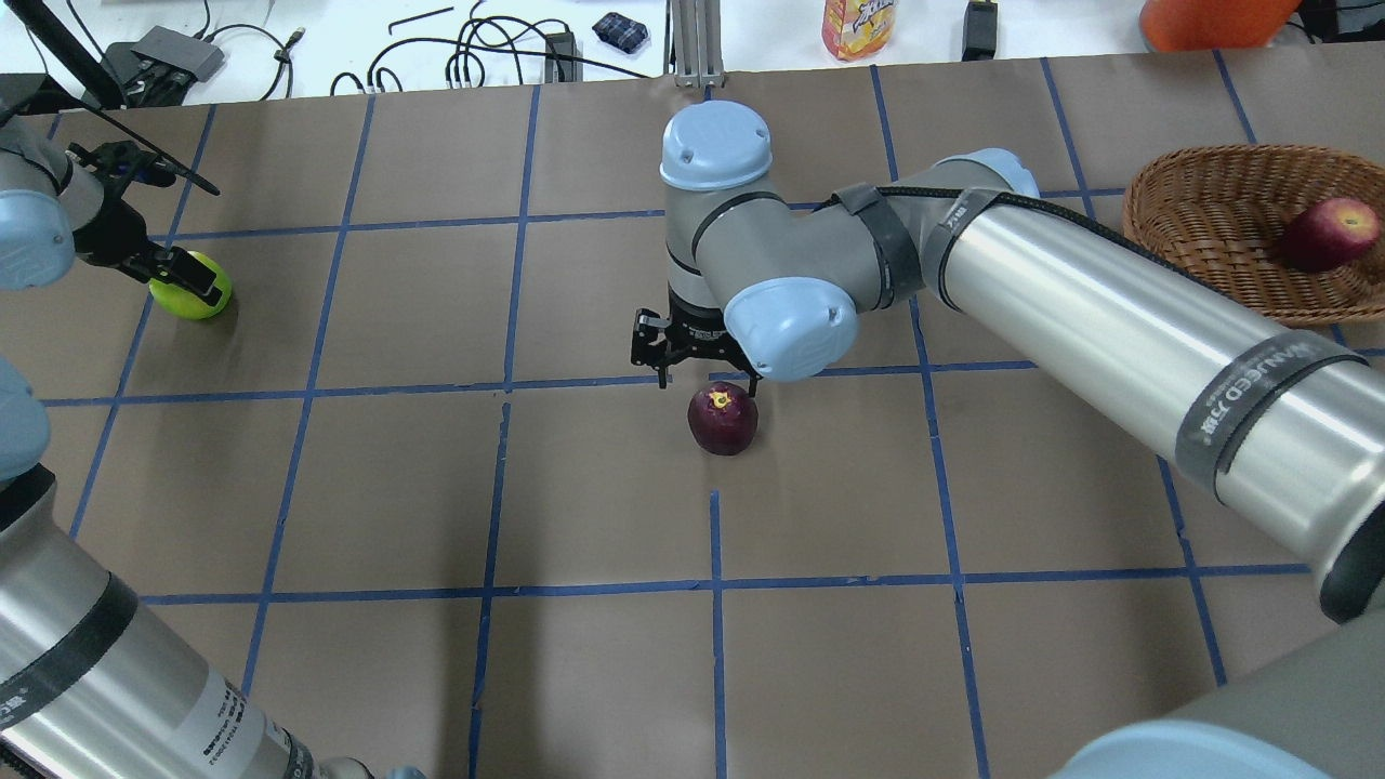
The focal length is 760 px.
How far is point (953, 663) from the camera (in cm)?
74.2
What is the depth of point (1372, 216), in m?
0.825
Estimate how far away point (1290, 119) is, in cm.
99.1
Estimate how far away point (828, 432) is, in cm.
84.6
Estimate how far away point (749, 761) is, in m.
0.714
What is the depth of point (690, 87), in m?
1.055
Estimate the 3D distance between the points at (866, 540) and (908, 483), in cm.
8.1
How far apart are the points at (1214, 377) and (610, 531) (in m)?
0.609
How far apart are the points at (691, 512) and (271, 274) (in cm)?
63.9
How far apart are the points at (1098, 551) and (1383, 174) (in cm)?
57.6
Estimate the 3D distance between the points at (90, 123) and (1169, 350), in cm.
139.9
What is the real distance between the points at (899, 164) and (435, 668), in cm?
81.7
